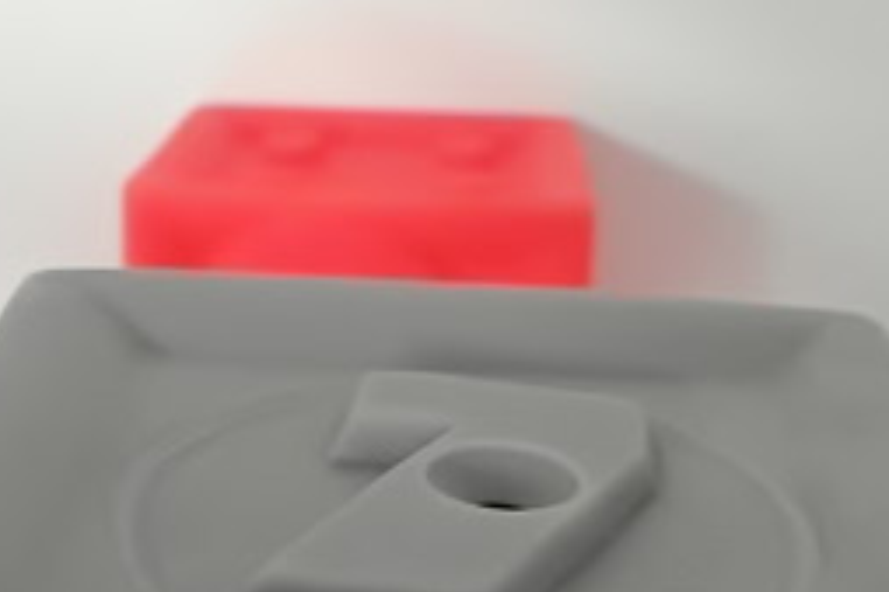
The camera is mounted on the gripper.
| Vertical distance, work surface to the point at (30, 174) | 0 mm |
